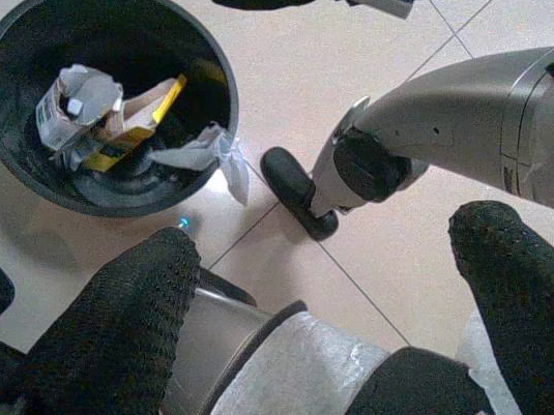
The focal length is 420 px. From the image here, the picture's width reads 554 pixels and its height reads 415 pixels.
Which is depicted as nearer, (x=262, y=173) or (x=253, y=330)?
(x=253, y=330)

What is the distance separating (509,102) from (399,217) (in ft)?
1.737

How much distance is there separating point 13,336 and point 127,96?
1.182 ft

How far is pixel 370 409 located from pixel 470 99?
18.9cm

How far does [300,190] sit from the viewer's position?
0.676 metres

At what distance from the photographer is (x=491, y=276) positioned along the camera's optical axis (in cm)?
8.4

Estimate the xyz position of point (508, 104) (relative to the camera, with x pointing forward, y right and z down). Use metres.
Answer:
(0.223, 0.126, -0.056)

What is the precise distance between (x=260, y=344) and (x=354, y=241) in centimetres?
55.0

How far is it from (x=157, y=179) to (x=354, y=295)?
0.373 m

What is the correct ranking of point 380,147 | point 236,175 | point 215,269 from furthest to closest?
point 215,269, point 236,175, point 380,147

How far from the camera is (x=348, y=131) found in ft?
1.307

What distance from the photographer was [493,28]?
81.9 centimetres

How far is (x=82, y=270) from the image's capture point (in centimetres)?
60.5

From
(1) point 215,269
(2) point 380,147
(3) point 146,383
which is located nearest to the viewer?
(3) point 146,383

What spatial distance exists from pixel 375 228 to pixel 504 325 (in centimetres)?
66.0

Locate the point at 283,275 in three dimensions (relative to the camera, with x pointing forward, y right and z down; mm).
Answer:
(681, 10, 112)

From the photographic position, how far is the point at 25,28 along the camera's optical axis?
43.4cm

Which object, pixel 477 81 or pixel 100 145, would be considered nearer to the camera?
pixel 477 81

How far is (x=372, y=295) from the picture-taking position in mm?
717

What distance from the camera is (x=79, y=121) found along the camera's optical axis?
1.591ft

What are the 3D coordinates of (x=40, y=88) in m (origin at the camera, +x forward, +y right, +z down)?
(0.493, -0.274, -0.138)

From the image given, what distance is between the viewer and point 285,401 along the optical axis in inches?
6.27

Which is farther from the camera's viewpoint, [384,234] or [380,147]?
[384,234]
